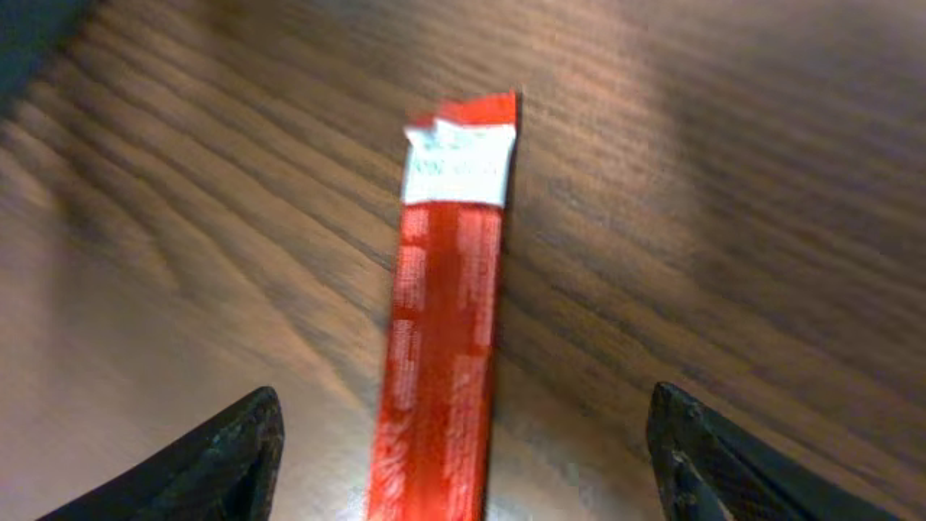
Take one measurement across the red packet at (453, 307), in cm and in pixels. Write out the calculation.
Physical span ≈ 2.8 cm
Edge pixels: (393, 302), (494, 311)
Span in pixels = √((494 - 393)² + (311 - 302)²) = 101 px
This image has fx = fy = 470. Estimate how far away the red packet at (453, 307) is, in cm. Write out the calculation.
Depth = focal length · physical span / span in pixels = 470 · 2.8 / 101 = 13.0 cm
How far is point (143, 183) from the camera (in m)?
0.17
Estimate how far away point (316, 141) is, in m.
0.15
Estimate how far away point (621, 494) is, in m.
0.12
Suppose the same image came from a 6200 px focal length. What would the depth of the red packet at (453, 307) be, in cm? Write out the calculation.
Depth = focal length · physical span / span in pixels = 6200 · 2.8 / 101 = 171.9 cm
